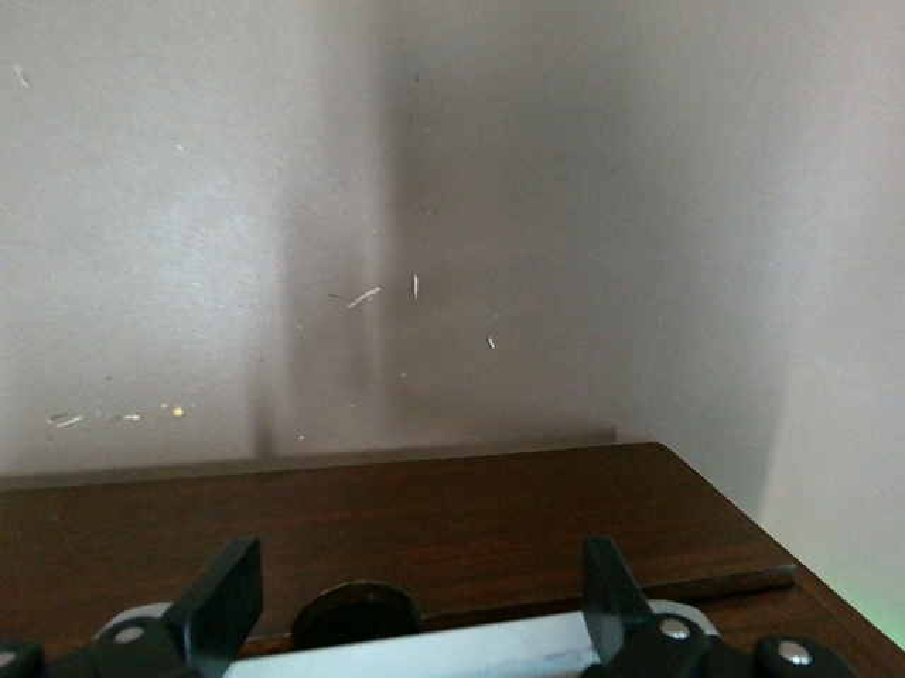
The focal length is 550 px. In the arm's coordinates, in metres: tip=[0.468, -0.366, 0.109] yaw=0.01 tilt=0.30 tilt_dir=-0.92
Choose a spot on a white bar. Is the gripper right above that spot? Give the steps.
White bar: pixel (467, 651)
Where the gripper would land: (422, 552)
Gap right in the picture ≈ 0.006 m
Gap up in the picture ≈ 0.000 m
Picture right, in the arm's axes = (cos(yaw), sin(yaw)) = (cos(0.01), sin(0.01)) = (1.000, 0.010)
Picture up, in the arm's axes = (-sin(yaw), cos(yaw)) = (-0.010, 1.000)
Move = gap right · picture right + gap up · picture up = 0.006 · (1.000, 0.010) + 0.000 · (-0.010, 1.000) = (0.006, 0.000) m
New position = tip + move = (0.468, -0.366) + (0.006, 0.000) = (0.474, -0.366) m
Distance to move = √(0.006² + 0.000²) = 0.006 m
Lined up (within 0.02 m)? 0.006 < 0.02, so yes
